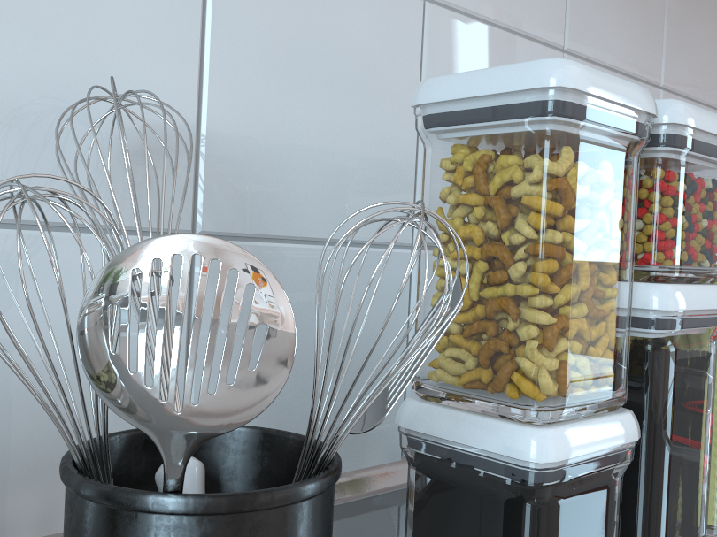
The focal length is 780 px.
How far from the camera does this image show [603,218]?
1.21 feet

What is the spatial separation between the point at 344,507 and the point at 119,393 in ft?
1.12

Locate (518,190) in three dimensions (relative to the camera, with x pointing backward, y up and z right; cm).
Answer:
(-35, 4, 7)

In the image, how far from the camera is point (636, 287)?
42cm

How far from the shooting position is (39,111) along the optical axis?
396 millimetres

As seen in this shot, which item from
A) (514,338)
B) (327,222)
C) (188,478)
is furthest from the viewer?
(327,222)

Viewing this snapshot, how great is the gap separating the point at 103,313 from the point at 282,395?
31 cm

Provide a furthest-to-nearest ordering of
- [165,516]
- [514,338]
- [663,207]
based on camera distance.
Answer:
[663,207]
[514,338]
[165,516]

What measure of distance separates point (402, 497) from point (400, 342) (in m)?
0.35

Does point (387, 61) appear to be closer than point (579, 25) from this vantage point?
Yes

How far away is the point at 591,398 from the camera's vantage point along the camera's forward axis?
1.22ft

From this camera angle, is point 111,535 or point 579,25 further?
point 579,25

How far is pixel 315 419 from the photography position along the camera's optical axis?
0.26 m

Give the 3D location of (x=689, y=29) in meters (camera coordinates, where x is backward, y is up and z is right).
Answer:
(-0.87, 0.27, 0.37)

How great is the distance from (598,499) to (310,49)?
1.06 ft

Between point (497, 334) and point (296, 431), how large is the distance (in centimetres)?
20

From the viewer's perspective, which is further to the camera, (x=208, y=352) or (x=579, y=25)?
(x=579, y=25)

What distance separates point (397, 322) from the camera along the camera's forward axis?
1.90 feet

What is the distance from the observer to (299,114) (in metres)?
0.51

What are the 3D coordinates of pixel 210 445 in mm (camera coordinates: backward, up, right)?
(-321, -72, -60)

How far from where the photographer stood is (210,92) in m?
0.46

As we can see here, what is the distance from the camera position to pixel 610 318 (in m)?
0.38

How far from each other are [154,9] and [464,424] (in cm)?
28
